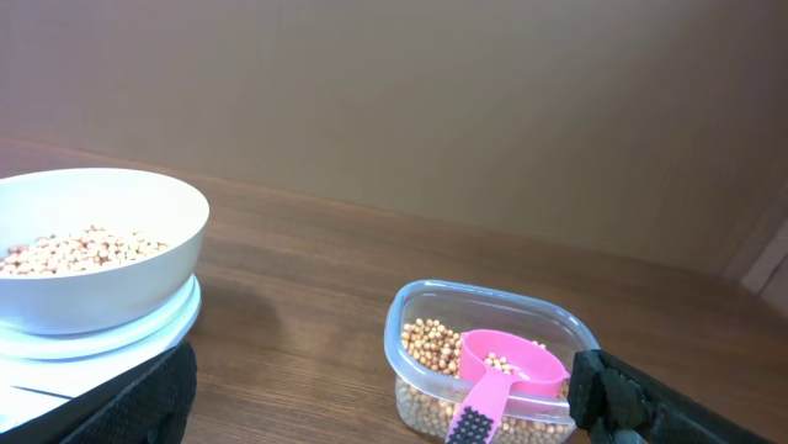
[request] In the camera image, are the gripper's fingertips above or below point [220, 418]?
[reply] The gripper's fingertips appear above point [220, 418] in the camera image.
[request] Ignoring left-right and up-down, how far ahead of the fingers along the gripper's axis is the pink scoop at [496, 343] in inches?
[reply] Looking down the gripper's axis, the fingertips are behind the pink scoop at [496, 343] by 7.2 in.
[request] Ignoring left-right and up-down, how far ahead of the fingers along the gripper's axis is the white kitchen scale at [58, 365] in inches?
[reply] Looking down the gripper's axis, the fingertips are behind the white kitchen scale at [58, 365] by 4.9 in.
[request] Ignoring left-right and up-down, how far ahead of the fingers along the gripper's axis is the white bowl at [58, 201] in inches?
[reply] Looking down the gripper's axis, the fingertips are behind the white bowl at [58, 201] by 9.5 in.
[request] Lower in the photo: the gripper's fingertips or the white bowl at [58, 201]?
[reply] In the photo, the gripper's fingertips appear lower than the white bowl at [58, 201].
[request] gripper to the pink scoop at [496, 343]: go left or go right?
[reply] In the photo, the pink scoop at [496, 343] is found to the right of the gripper.
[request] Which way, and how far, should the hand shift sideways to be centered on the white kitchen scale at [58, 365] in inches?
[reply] In the left-right direction, the white kitchen scale at [58, 365] is displaced from the claw by 8.7 in left.
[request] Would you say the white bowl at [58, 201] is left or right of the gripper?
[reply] The side of the gripper that the white bowl at [58, 201] is on is the left.
